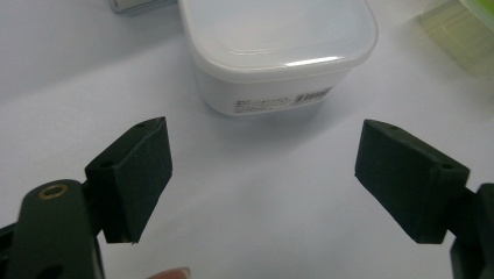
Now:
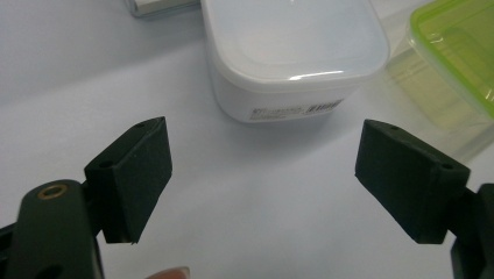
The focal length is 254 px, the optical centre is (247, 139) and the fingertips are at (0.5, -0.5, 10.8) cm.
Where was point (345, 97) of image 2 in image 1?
[335, 83]
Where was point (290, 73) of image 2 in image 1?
[272, 61]
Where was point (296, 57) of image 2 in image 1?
[278, 44]
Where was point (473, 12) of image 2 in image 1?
out of view
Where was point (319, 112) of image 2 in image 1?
[309, 101]
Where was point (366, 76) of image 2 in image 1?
[355, 59]
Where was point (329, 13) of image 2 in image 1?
out of view
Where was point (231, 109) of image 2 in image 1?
[214, 103]
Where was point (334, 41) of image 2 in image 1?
[319, 25]
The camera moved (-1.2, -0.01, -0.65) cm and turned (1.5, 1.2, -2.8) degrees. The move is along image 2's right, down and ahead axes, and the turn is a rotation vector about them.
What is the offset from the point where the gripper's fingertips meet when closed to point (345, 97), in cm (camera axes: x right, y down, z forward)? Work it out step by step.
In image 1: (335, 83)
Lens distortion: small
Corrected for the turn = (335, 83) rotated by (-1.5, -1.2, 2.8) degrees = (331, 94)
Parallax in x = 331 - 345 = -14 px
Pixels from centre = 331 - 247 = 84 px
Depth = (focal length * move right - pixels from centre * move ahead) / parallax = (254 * (-1.2) - 84 * (-0.65)) / (-14) = (-304.8 - (-54.6)) / (-14) = -250.2 / (-14) = 17.9 cm
Right of the camera = (x - centre x) * depth / focal length = (345 - 247) * 17.9 / 254 = 6.9 cm
Down from the camera = (y - centre y) * depth / focal length = (97 - 139) * 17.9 / 254 = -3.0 cm
Offset = (right, down, depth) - fingertips = (6.9, -3.0, 17.9) - (0.5, -0.5, 10.8) = (6.4, -2.5, 7.1) cm
Is that point where the fingertips would close? no
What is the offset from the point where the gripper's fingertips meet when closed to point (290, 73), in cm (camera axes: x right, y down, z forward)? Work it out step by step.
In image 1: (272, 61)
Lens distortion: small
Corrected for the turn = (272, 61) rotated by (-1.5, -1.2, 2.8) degrees = (270, 70)
Parallax in x = 270 - 290 = -20 px
Pixels from centre = 270 - 247 = 23 px
Depth = (focal length * move right - pixels from centre * move ahead) / parallax = (254 * (-1.2) - 23 * (-0.65)) / (-20) = (-304.8 - (-14.95)) / (-20) = -289.85 / (-20) = 14.5 cm
Right of the camera = (x - centre x) * depth / focal length = (290 - 247) * 14.5 / 254 = 2.5 cm
Down from the camera = (y - centre y) * depth / focal length = (73 - 139) * 14.5 / 254 = -3.8 cm
Offset = (right, down, depth) - fingertips = (2.5, -3.8, 14.5) - (0.5, -0.5, 10.8) = (2.0, -3.3, 3.7) cm
Is that point where the fingertips would close? no
